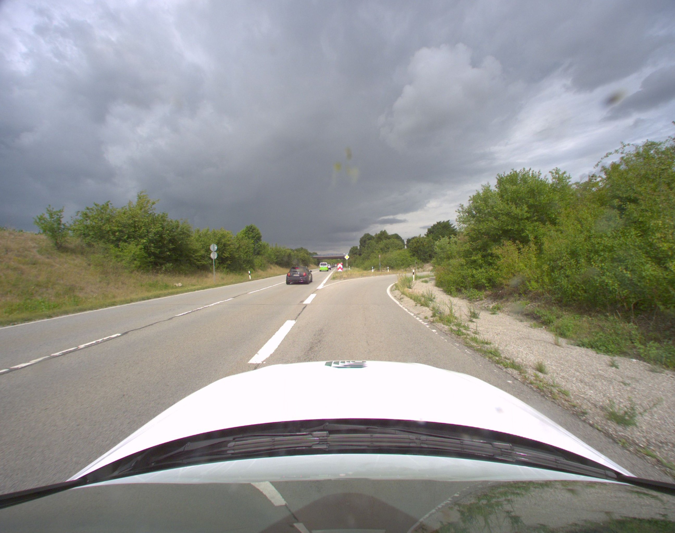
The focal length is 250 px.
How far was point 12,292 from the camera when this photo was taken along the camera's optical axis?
33.7 ft

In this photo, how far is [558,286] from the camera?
7.32m

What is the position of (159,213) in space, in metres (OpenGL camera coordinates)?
(-15.34, 4.24, -21.16)

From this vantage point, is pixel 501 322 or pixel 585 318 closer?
pixel 585 318

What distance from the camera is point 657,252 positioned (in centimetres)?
594

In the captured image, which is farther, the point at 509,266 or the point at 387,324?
the point at 509,266

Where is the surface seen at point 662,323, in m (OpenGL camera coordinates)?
(6.35, -1.14, -5.01)

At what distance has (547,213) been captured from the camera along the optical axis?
10.8 meters

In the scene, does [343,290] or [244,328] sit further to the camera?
[343,290]

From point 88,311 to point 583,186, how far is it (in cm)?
2102

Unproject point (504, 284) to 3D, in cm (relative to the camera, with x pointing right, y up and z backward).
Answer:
(581, -70, -907)

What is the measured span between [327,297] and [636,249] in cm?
963

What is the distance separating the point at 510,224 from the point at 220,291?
1527 cm

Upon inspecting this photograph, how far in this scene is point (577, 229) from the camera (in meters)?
8.64

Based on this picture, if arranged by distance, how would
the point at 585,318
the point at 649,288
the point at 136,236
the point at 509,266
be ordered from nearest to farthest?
1. the point at 649,288
2. the point at 585,318
3. the point at 509,266
4. the point at 136,236

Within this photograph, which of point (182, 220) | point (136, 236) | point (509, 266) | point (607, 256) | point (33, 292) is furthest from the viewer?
point (182, 220)

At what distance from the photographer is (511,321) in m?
7.50

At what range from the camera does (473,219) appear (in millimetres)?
13100

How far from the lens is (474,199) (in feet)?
43.9

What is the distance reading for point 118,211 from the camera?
57.0 feet

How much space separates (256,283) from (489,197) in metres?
17.3

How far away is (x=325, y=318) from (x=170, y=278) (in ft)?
61.3

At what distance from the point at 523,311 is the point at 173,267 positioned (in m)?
24.3
